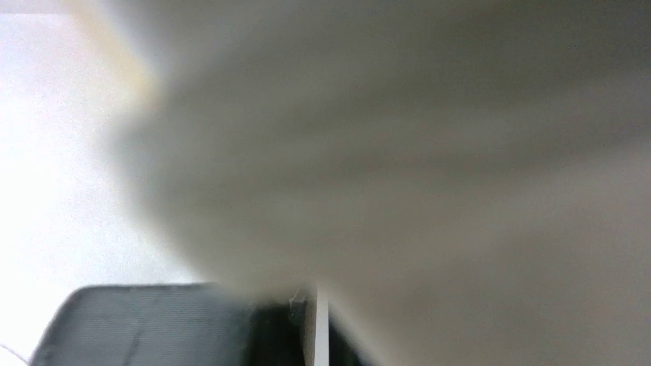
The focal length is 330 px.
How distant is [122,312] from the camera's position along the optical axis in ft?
0.105

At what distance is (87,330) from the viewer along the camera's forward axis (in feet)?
0.101

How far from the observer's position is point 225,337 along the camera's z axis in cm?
3.1

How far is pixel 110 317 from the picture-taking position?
0.032 meters

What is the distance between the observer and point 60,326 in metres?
0.032

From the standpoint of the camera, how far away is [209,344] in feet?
0.098

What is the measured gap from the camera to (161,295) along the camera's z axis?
0.033 meters

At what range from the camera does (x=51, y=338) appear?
0.102 ft

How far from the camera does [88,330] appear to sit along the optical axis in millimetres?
31
